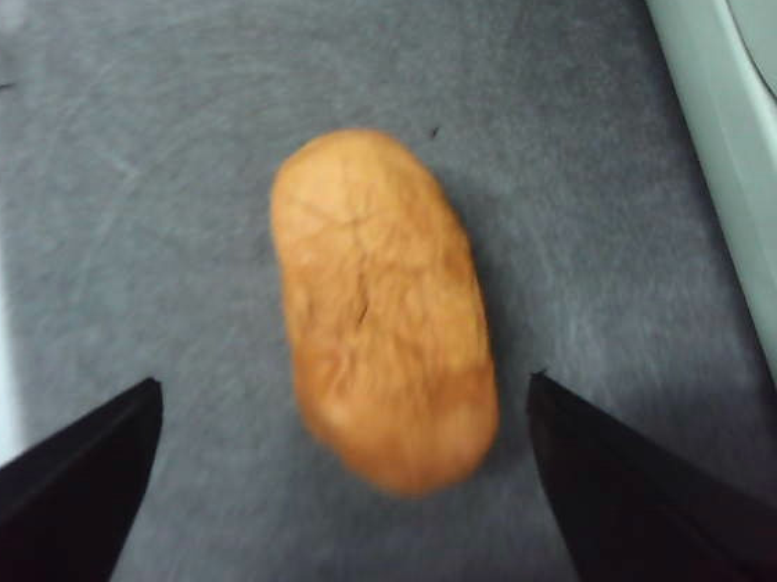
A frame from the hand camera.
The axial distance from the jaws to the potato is 27 millimeters.
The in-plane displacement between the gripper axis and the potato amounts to 8 millimeters to the right and 6 millimeters up.
